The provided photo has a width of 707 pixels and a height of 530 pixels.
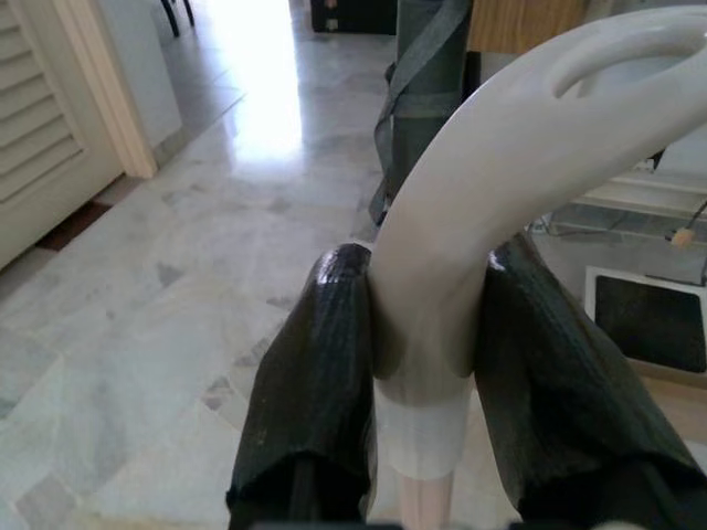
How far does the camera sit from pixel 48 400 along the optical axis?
894mm

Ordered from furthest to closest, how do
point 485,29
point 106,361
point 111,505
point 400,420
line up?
point 106,361 → point 111,505 → point 485,29 → point 400,420

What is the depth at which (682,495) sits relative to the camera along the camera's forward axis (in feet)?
0.245

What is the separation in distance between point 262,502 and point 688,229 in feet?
3.682

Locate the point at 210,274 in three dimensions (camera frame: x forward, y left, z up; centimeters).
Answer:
(114.4, 36.9, -3.6)

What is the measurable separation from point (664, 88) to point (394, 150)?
2.599ft

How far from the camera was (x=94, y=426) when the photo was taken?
0.852 meters

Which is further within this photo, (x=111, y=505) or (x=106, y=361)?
(x=106, y=361)

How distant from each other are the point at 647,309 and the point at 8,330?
1.400 m

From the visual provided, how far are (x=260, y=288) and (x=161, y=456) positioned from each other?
1.396 ft

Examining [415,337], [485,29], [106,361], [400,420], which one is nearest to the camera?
[415,337]

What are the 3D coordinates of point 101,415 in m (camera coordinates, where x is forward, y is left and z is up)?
(0.867, 0.494, -0.302)

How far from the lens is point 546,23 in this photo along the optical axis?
0.569m

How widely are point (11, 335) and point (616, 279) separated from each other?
1347mm

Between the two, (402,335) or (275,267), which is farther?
(275,267)

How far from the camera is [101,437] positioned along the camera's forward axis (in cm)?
83.8

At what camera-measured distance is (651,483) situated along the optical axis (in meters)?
0.076

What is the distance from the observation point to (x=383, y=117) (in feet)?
2.740

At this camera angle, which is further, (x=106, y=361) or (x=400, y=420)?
(x=106, y=361)

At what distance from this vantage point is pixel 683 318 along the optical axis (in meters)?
0.895

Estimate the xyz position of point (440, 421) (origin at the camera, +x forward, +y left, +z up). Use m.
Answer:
(0.099, -0.019, -0.035)

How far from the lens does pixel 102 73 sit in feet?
4.247

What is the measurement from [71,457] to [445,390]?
96.3 cm
